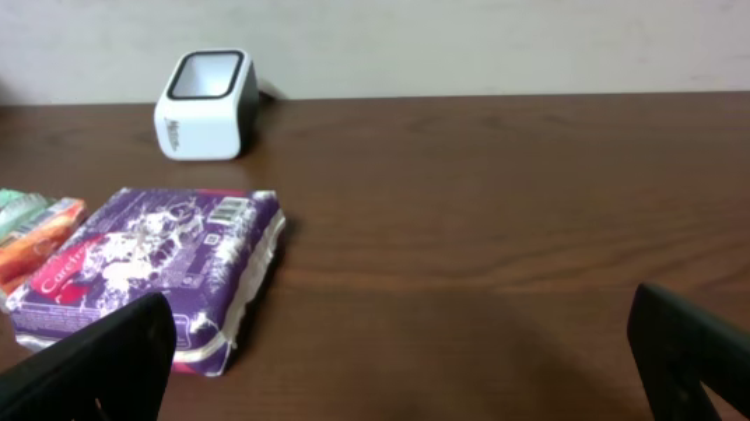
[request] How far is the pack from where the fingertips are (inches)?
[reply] 8.6 in.
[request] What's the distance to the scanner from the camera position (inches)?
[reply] 18.0 in.
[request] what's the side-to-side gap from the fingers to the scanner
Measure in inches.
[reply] 7.4 in left.
